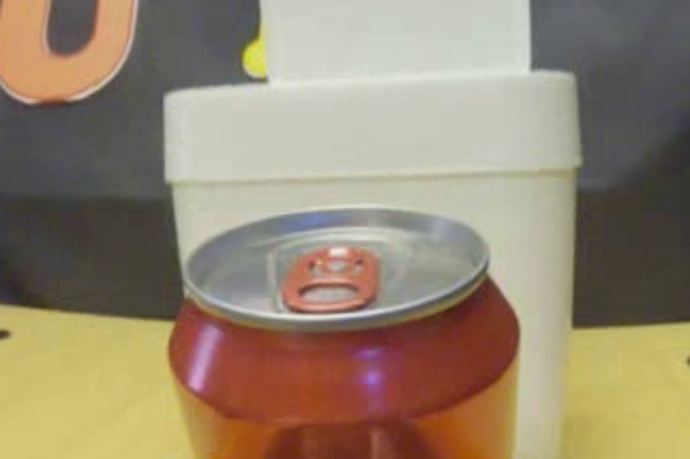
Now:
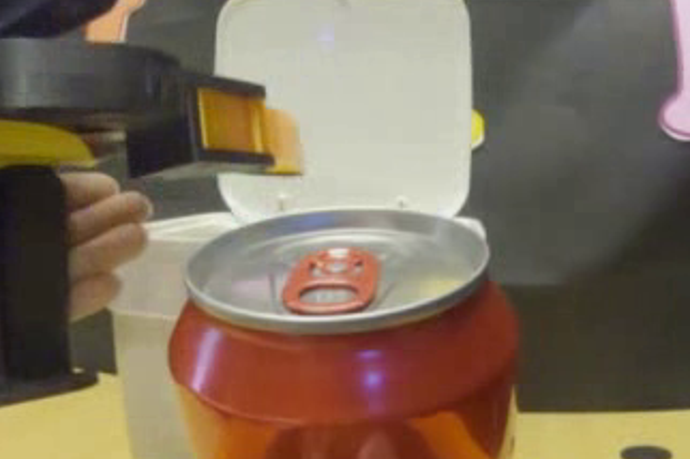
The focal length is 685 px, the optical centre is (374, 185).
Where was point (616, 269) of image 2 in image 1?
[666, 171]
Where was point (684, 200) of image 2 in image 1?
out of view
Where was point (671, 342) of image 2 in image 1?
out of view
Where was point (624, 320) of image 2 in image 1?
[678, 224]
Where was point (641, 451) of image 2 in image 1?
out of view
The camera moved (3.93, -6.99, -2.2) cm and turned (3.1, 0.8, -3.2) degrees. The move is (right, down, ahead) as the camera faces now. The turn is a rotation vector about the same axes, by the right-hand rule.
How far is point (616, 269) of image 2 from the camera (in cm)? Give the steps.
In image 1: (666, 171)
Lens distortion: too large to triangulate
Depth ≈ 74.1 cm
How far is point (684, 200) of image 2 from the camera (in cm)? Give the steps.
In image 1: out of view, so can't triangulate
Depth ≈ 71.5 cm
